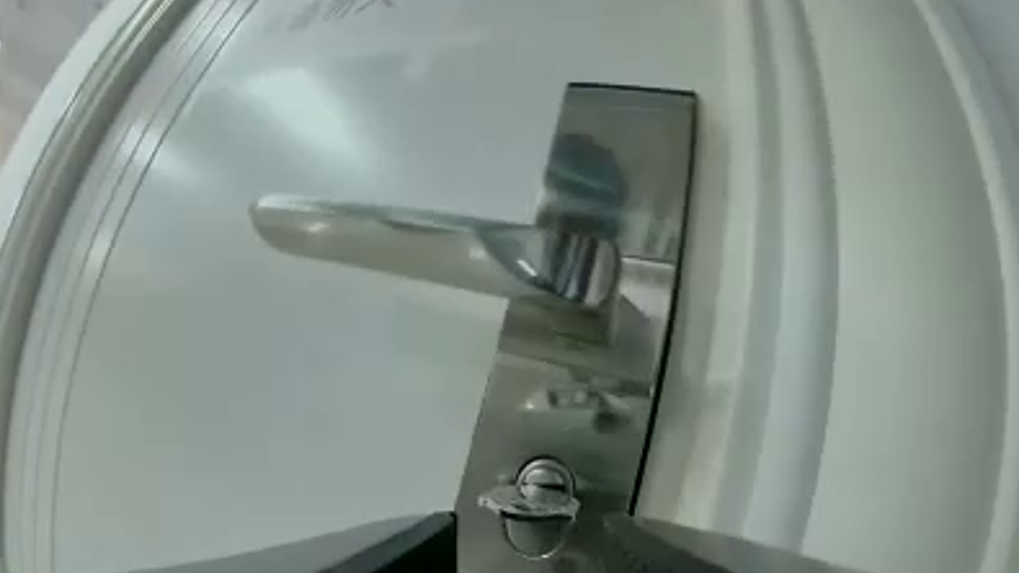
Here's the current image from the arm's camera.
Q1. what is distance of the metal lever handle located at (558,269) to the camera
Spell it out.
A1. four inches

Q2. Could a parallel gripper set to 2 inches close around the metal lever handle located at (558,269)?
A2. yes

